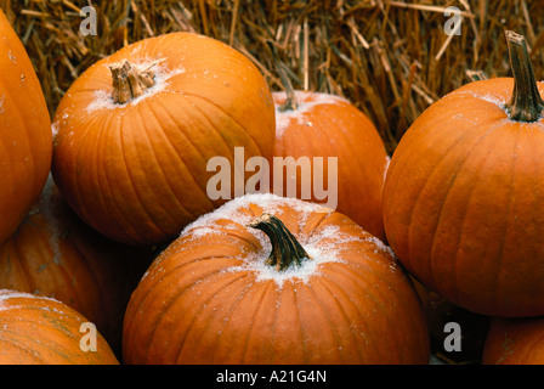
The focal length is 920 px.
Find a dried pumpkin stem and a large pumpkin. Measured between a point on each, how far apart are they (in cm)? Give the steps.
Dried pumpkin stem: at (279, 242), depth ≈ 88.9 cm
Large pumpkin: at (276, 292), depth ≈ 86.2 cm
Difference in the image plane ≈ 4.5 cm
Depth difference = 88.9 - 86.2 = 2.7 cm
Distance = sqrt(difference in the image plane^2 + depth difference^2) = sqrt(4.5^2 + 2.7^2) = 5.2 cm
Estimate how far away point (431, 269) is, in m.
0.886
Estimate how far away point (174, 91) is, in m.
0.998
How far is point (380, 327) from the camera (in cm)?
86.6
